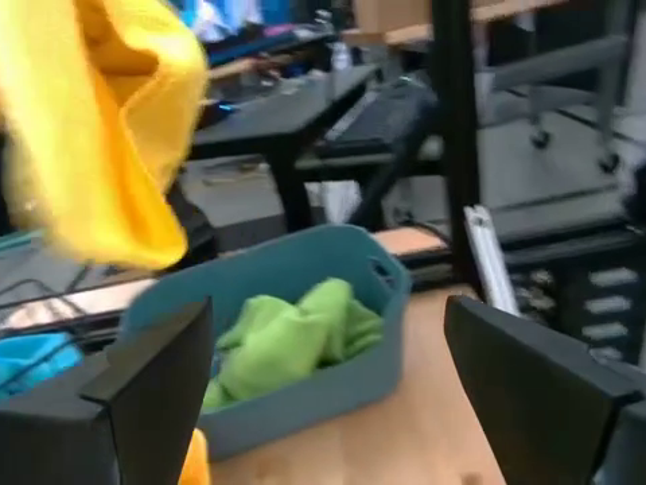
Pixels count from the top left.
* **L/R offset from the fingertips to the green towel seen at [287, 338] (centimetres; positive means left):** +1.6
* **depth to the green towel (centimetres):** 38.2
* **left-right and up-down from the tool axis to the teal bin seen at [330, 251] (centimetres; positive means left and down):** (-3.3, +12.5)
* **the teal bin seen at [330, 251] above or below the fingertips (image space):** above
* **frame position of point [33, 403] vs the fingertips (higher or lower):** lower
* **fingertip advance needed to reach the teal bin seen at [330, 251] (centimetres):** 38.5
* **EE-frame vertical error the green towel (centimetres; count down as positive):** +15.1
